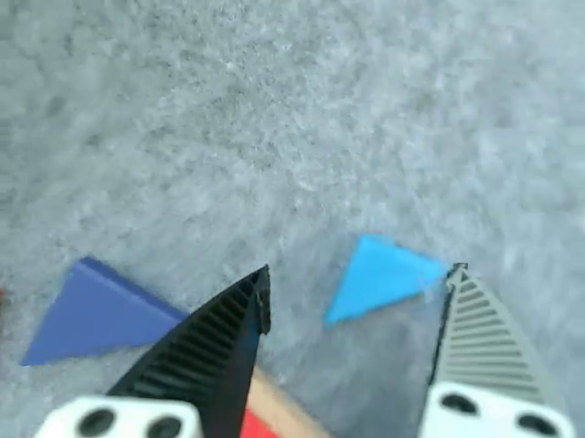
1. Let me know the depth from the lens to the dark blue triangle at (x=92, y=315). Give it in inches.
5.7 inches
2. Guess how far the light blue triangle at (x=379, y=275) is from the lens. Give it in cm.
14.4 centimetres
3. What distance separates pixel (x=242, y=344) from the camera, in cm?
10.3 centimetres
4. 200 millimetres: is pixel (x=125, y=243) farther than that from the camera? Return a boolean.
false
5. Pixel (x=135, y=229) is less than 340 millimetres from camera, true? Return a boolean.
true
